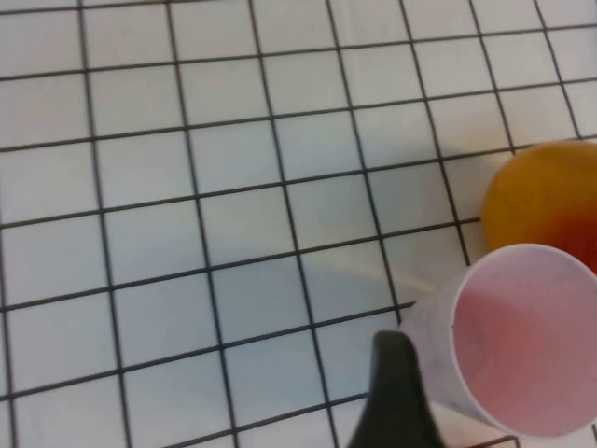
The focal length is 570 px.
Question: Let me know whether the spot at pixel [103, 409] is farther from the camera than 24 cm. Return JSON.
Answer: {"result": true}

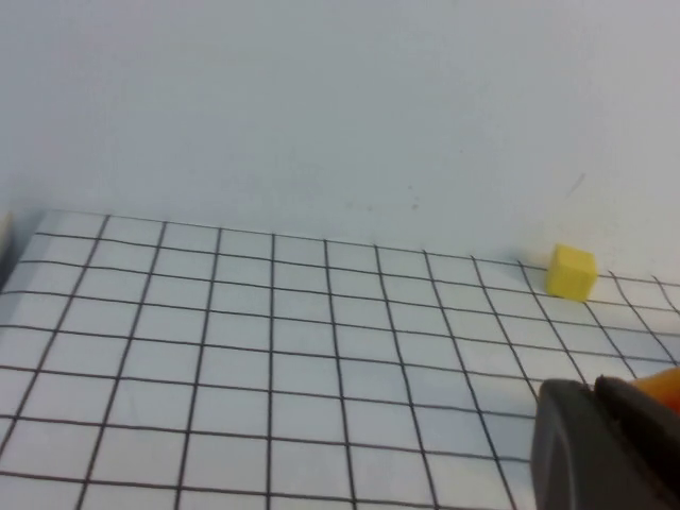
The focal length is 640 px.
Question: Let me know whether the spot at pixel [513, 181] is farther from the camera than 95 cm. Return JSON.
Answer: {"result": false}

